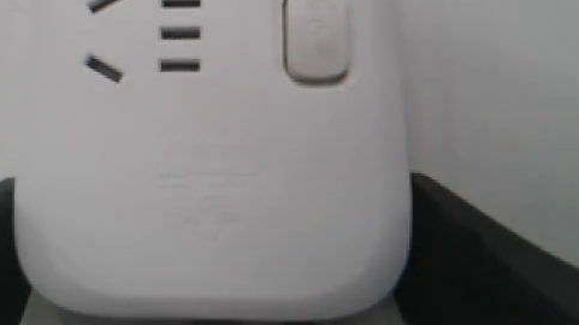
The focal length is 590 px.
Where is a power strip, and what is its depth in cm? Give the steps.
Position in the image: (214, 172)
Edge pixels: (25, 72), (396, 72)
Span in the image = 396 - 25 = 371 px
Real span ≈ 7.0 cm
Depth = focal length × real span / span in the image = 590 × 7.0 / 371 = 11.1 cm
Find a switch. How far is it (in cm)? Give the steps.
Position in the image: (315, 28)
Edge pixels: (285, 34), (348, 32)
Span in the image = √((348 - 285)² + (34 - 32)²) = 63 px
Real span ≈ 1.2 cm
Depth = focal length × real span / span in the image = 590 × 1.2 / 63 = 11.2 cm
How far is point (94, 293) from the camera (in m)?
0.103
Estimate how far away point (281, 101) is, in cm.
10.7
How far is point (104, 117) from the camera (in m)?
0.109
